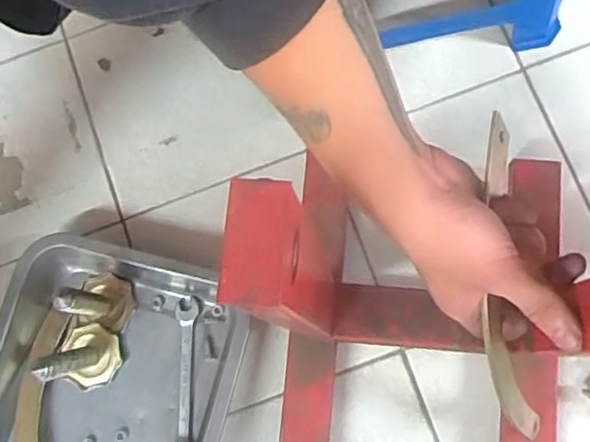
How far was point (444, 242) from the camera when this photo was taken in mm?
340

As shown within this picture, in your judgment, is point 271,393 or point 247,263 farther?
point 271,393

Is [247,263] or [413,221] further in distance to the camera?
[413,221]

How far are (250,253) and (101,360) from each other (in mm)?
441

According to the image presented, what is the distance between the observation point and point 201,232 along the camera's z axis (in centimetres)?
60.5

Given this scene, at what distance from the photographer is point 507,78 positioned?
0.61 meters

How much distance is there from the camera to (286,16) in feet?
0.85

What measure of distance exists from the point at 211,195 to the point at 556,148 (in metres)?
0.32

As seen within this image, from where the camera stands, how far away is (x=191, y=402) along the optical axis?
574 mm

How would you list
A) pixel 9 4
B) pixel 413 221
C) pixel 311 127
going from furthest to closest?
pixel 9 4 > pixel 413 221 > pixel 311 127

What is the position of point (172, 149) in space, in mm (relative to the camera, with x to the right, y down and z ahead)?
(-119, -70, 628)

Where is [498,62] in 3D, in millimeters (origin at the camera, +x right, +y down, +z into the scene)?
(193, -150, 611)

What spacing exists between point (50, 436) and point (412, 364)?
0.33 m

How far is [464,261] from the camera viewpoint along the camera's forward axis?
0.34 meters

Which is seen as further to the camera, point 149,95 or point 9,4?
point 149,95

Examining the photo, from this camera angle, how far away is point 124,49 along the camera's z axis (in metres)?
0.65

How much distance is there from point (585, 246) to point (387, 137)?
0.34 m

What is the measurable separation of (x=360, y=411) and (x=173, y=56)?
38.4 centimetres

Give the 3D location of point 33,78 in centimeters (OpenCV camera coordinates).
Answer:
(-26.6, -14.5, 66.2)

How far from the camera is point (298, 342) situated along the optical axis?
21.66 inches

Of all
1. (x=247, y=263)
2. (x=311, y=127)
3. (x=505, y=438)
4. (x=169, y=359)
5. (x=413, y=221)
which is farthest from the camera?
(x=169, y=359)

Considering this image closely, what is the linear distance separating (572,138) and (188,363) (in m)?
0.40

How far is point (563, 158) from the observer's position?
22.92 inches
